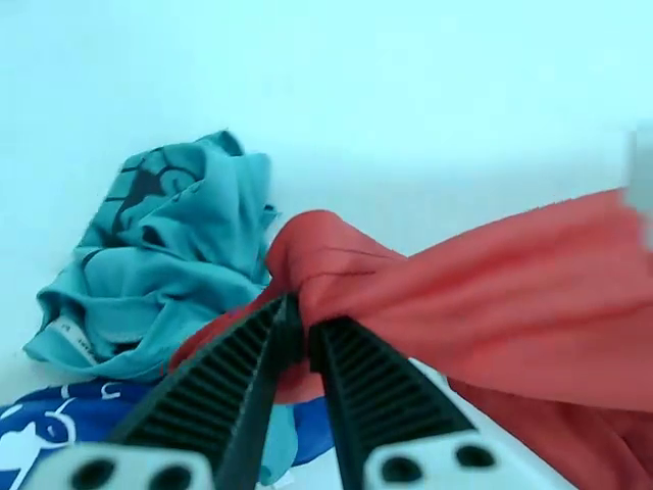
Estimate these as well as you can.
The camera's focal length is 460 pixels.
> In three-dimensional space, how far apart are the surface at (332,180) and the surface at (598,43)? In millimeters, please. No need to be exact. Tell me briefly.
Somewhere around 184 millimeters.
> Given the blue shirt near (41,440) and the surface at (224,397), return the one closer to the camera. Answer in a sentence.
That's the surface at (224,397).
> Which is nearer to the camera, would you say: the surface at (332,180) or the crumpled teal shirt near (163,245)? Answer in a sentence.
The crumpled teal shirt near (163,245) sits closer.
